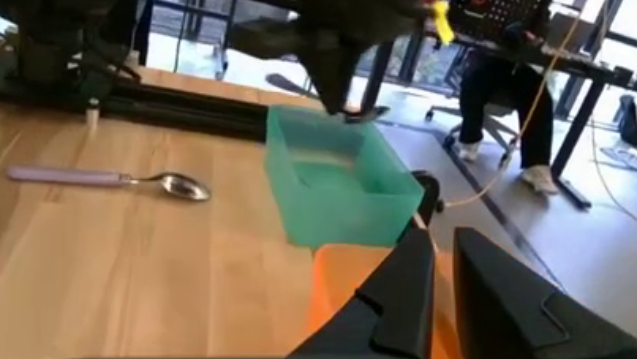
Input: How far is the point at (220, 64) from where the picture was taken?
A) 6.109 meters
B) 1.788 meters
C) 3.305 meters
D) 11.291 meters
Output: C
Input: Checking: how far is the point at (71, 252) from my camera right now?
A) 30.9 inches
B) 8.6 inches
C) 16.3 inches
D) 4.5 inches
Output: C
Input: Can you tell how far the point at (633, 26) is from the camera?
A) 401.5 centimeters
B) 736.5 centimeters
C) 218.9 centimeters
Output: A
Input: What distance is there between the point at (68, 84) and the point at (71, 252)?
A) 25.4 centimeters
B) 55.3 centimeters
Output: A
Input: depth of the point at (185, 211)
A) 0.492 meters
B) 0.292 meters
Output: A
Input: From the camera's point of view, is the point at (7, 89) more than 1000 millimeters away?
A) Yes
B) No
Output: B
